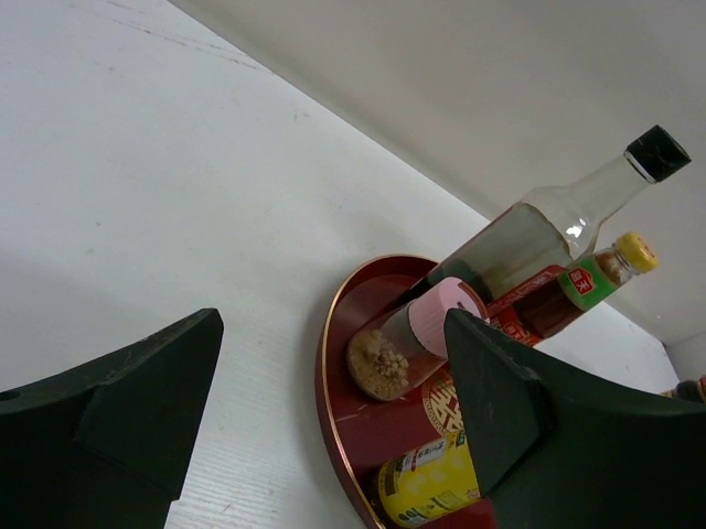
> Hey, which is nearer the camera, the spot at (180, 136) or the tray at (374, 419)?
The tray at (374, 419)
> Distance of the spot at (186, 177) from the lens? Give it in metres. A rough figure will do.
About 0.37 m
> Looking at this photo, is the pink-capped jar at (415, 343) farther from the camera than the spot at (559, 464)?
Yes
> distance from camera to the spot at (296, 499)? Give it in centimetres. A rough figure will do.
About 27 cm
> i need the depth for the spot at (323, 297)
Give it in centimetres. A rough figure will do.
About 38 cm
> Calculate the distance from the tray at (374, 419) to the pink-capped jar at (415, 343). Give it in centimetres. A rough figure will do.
About 8 cm
